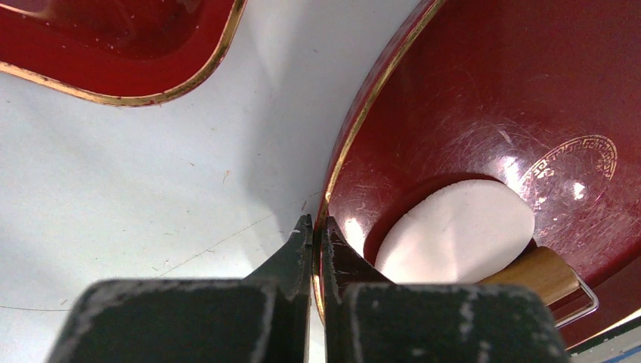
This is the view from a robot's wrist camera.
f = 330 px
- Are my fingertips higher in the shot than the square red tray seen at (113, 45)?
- No.
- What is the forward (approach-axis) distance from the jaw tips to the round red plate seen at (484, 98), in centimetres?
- 3.4 cm.
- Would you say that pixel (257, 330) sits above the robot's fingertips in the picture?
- No.
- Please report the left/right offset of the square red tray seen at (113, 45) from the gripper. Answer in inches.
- Close to 2.4 in left.
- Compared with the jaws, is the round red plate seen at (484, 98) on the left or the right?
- Right.
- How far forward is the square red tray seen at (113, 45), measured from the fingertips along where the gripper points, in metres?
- 0.011 m more.
